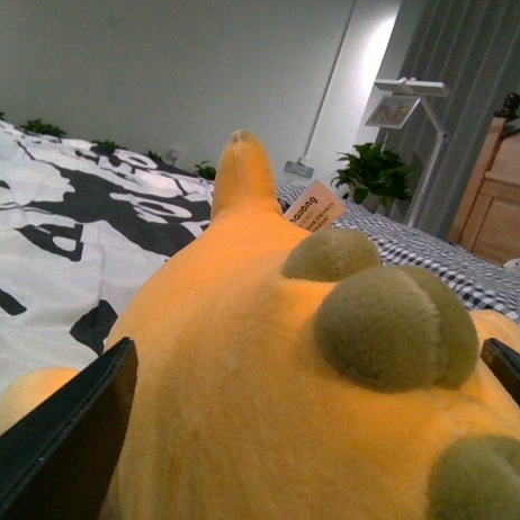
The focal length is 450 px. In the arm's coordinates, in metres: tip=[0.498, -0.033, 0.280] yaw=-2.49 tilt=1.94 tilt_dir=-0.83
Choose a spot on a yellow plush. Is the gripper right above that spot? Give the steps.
Yellow plush: at (224, 319)
Going straight down, the gripper lands at: (304, 354)
Error right in the picture ≈ -0.019 m
Error up in the picture ≈ -0.003 m
Picture right, in the arm's axes = (cos(yaw), sin(yaw)) = (cos(-2.49), sin(-2.49)) = (-0.795, -0.606)
Picture up, in the arm's axes = (-sin(yaw), cos(yaw)) = (0.606, -0.795)
Move = error right × picture right + error up × picture up = -0.019 × (-0.795, -0.606) + (-0.003) × (0.606, -0.795) = (0.013, 0.014) m
New position = tip + move = (0.498, -0.033) + (0.013, 0.014) = (0.511, -0.019) m
Distance to move = √(0.013² + 0.014²) = 0.019 m
Lined up (within 0.02 m)? 0.019 < 0.02, so yes
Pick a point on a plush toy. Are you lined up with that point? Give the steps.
Plush toy: at (248, 362)
Going straight down, the gripper lands at: (304, 354)
Error right in the picture ≈ -0.012 m
Error up in the picture ≈ -0.017 m
Picture right, in the arm's axes = (cos(yaw), sin(yaw)) = (cos(-2.49), sin(-2.49)) = (-0.795, -0.606)
Picture up, in the arm's axes = (-sin(yaw), cos(yaw)) = (0.606, -0.795)
Move = error right × picture right + error up × picture up = -0.012 × (-0.795, -0.606) + (-0.017) × (0.606, -0.795) = (-0.001, 0.021) m
New position = tip + move = (0.498, -0.033) + (-0.001, 0.021) = (0.497, -0.012) m
Distance to move = √((-0.001)² + 0.021²) = 0.021 m
Lined up (within 0.02 m)? 0.021 ≥ 0.02, so no
